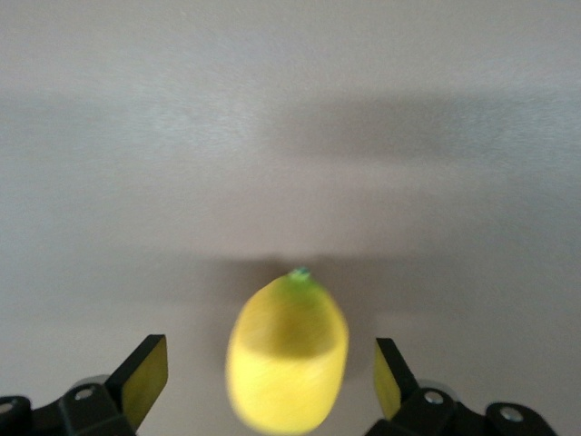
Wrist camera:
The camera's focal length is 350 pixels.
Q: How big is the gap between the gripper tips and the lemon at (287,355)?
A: It measures 0.9 cm.
